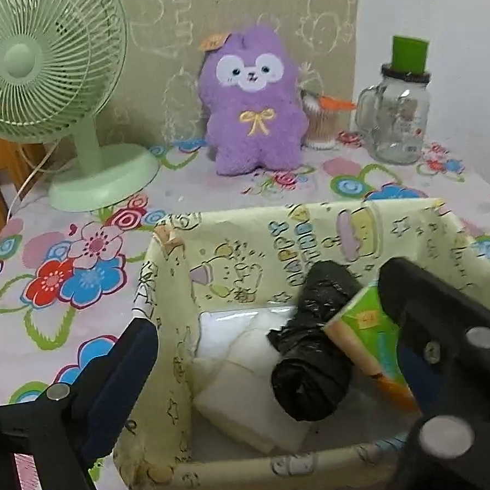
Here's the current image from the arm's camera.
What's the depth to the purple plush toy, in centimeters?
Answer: 41.1
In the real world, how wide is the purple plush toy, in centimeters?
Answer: 14.0
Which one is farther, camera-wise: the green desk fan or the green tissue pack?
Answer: green desk fan
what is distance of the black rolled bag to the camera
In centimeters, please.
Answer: 17.7
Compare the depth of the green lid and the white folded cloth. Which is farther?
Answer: green lid
